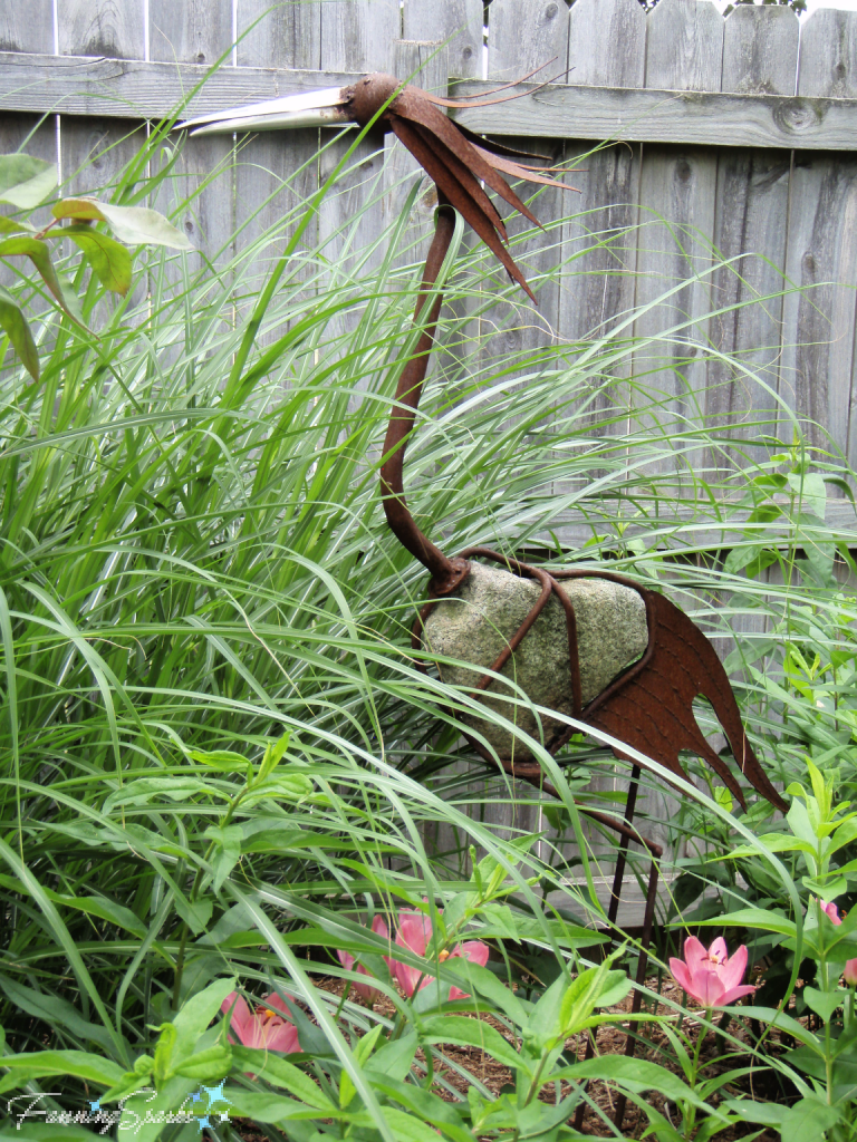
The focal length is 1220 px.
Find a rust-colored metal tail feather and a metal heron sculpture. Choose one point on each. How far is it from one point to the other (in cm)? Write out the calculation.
Rust-colored metal tail feather: at (671, 702), depth ≈ 160.8 cm
Metal heron sculpture: at (675, 640), depth ≈ 161.7 cm
Difference across the image ≈ 7.9 cm
Depth difference = 161.7 − 160.8 = 0.9 cm
Straight-line distance = √(difference across the image² + depth difference²) = √(7.9² + 0.9²) = 8.0 cm
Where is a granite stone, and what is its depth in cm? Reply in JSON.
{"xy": [539, 650], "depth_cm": 155.6}
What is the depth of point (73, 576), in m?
1.523
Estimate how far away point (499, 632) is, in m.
1.498
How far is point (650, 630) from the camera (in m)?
1.606
